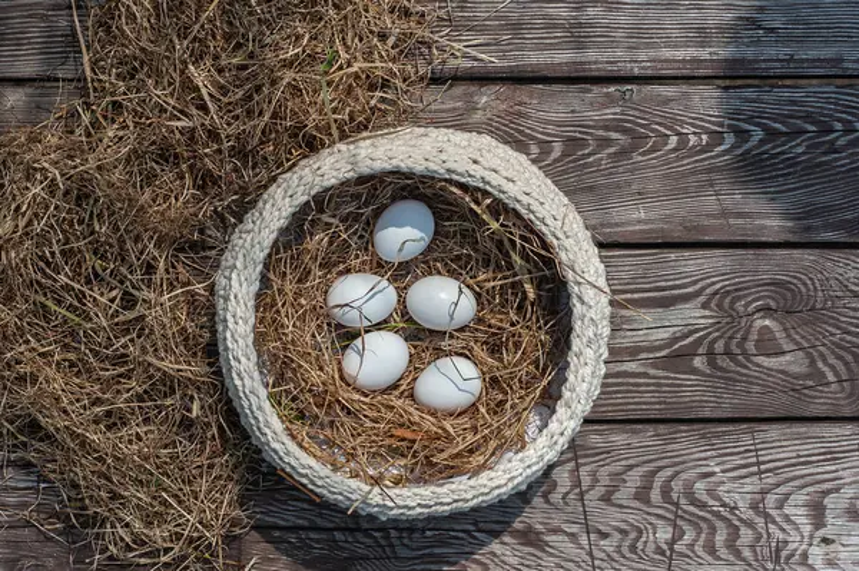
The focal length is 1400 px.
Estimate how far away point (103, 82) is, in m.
1.127
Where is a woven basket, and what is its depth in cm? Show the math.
Pixel: (434, 163)
Edges: (234, 401), (580, 221)
Apparent size = sqrt((580 - 234)**2 + (401 - 221)**2) = 390 px
Actual size ~ 30.0 cm
Depth = focal length * actual size / apparent size = 1400 * 30.0 / 390 = 107.7 cm
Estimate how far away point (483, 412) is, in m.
1.123
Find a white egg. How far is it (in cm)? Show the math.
Pixel: (375, 361)
Edges: (347, 377), (405, 344)
Apparent size = sqrt((405 - 347)**2 + (377 - 344)**2) = 67 px
Actual size ~ 5.4 cm
Depth = focal length * actual size / apparent size = 1400 * 5.4 / 67 = 112.8 cm
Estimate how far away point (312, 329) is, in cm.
112.2
